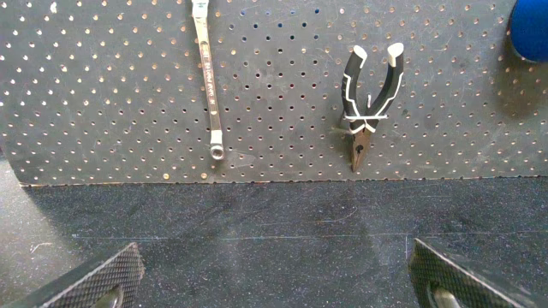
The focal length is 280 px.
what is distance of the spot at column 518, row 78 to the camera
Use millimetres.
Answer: Somewhere near 313 millimetres.
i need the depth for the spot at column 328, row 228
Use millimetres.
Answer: 304 millimetres.
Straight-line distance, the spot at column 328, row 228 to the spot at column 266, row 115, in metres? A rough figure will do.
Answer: Around 0.15 metres, point to point.
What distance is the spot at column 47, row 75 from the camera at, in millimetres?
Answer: I'd say 317 millimetres.
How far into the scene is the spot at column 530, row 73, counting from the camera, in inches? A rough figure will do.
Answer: That's 12 inches.
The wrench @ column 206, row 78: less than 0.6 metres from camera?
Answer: yes
